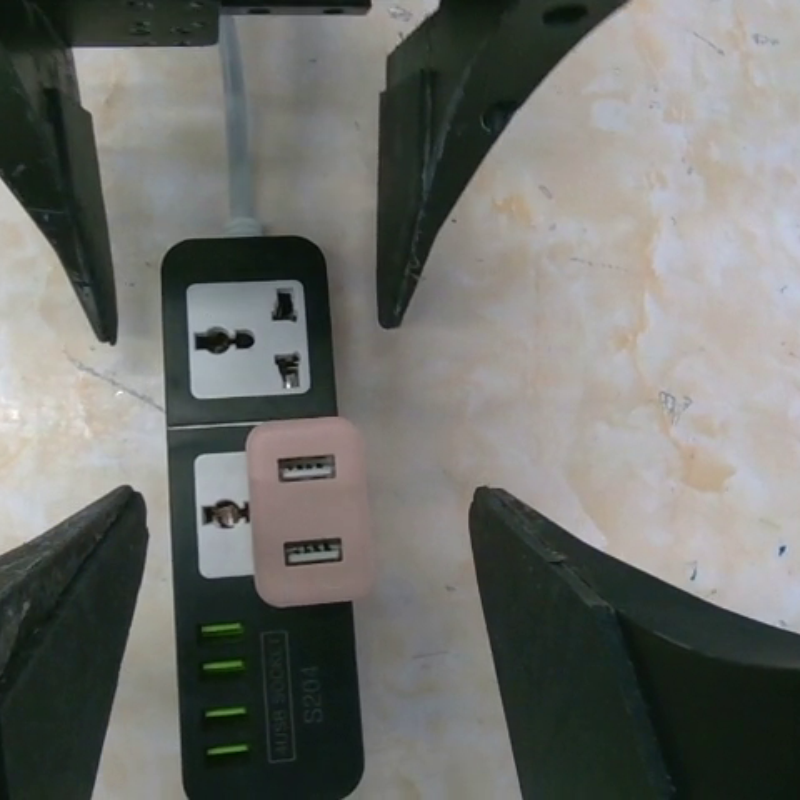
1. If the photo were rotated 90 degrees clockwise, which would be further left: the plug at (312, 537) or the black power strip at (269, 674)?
The black power strip.
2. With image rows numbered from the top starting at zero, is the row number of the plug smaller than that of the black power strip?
Yes.
